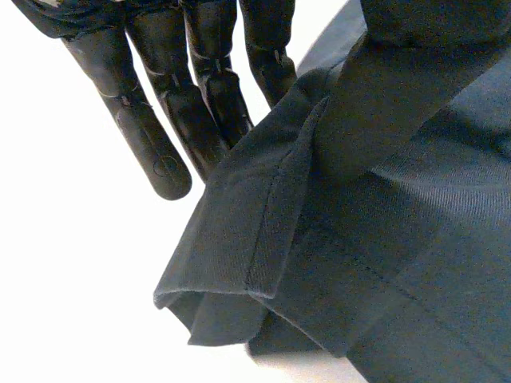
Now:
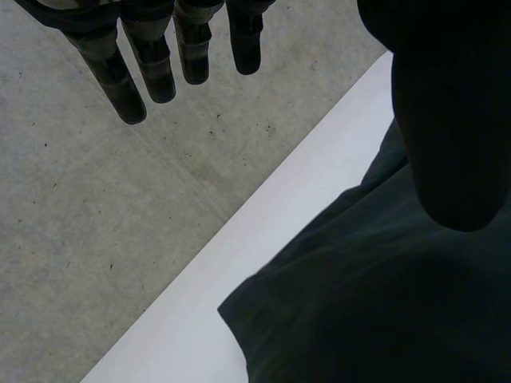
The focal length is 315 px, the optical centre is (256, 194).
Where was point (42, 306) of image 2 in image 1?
out of view
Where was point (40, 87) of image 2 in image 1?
out of view
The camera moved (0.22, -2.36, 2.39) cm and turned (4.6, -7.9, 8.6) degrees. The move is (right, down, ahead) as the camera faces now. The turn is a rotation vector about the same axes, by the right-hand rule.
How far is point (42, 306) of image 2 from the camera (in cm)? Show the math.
Match in image 1: out of view, so can't triangulate
Depth ≈ 49.8 cm
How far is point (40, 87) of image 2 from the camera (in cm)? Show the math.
Match in image 1: out of view, so can't triangulate
Depth ≈ 50.8 cm
